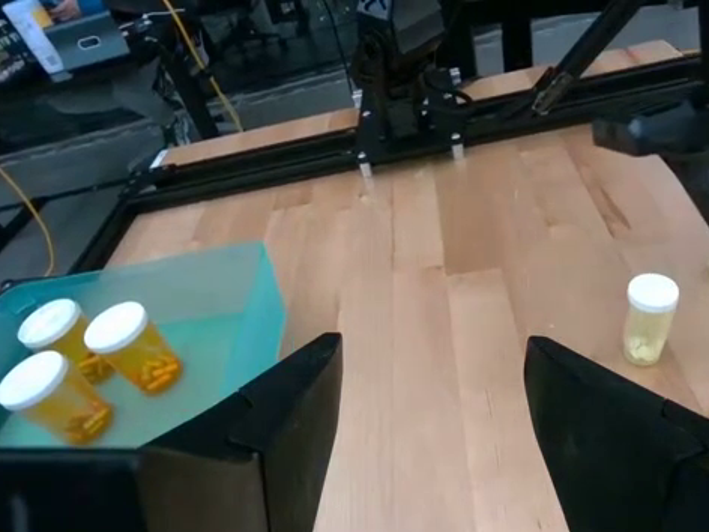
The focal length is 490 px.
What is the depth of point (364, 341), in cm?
38.6
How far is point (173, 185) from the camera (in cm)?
62.7
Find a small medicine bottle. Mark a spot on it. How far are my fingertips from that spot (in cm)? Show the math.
Where the fingertips would meet: pixel (437, 360), depth ≈ 11.0 cm
Small medicine bottle: pixel (122, 337), depth ≈ 35.2 cm
Forward = object depth - fingertip depth = 35.2 - 11.0 = 24.2 cm
Right of the fingertips ≈ -20.7 cm
Down from the fingertips ≈ 2.6 cm
Distance = sqrt(forward^2 + right^2 + down^2) = sqrt(24.2^2 + (-20.7)^2 + 2.6^2) = 32.0 cm
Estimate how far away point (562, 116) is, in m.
0.54
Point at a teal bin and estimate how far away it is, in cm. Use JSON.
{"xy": [209, 293], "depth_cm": 43.1}
